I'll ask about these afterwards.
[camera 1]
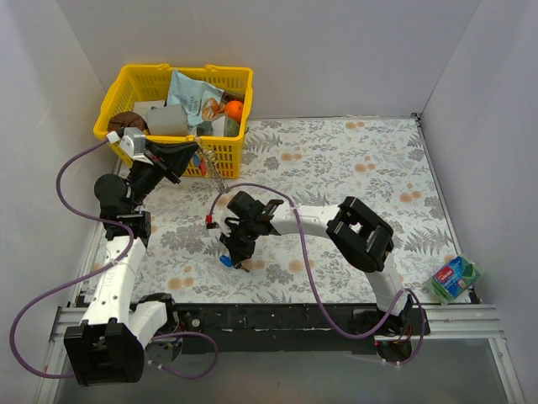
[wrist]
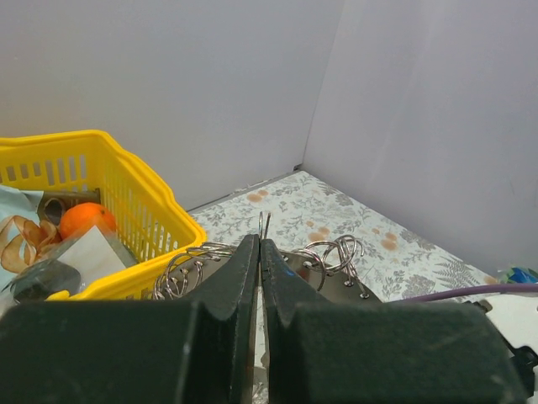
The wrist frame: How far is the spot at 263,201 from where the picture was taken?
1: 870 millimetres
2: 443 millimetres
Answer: 1
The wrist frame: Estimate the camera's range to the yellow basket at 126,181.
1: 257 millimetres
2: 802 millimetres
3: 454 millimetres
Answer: 3
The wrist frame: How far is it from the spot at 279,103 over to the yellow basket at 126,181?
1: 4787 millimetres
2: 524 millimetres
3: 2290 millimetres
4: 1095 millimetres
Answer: 2
